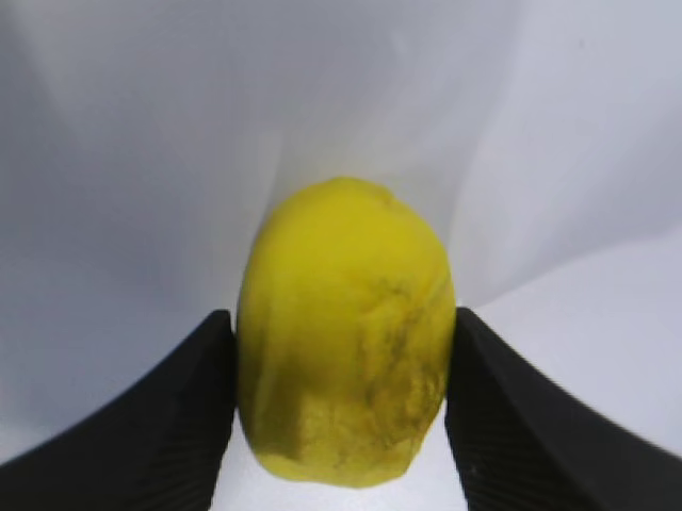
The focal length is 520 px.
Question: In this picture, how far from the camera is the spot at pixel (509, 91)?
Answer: Approximately 11.7 cm

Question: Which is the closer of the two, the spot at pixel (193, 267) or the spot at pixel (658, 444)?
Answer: The spot at pixel (193, 267)

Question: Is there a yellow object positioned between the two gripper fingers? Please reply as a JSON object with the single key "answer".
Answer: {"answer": "yes"}

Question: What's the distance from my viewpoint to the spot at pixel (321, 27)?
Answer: Approximately 11.3 cm

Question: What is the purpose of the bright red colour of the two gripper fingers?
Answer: The gripper fingers are not bright red; they are dark, appearing black or dark grey.

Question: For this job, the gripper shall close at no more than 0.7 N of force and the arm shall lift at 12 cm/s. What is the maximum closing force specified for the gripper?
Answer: 0.7 N

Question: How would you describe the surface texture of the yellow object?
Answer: Slightly uneven and creased

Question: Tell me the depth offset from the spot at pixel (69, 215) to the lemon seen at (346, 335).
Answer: Approximately -2.8 cm

